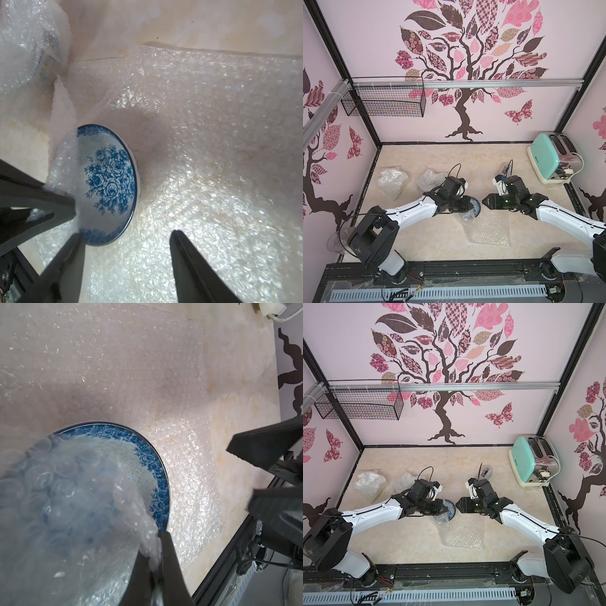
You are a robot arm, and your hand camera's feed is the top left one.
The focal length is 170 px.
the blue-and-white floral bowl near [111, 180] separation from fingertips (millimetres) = 104
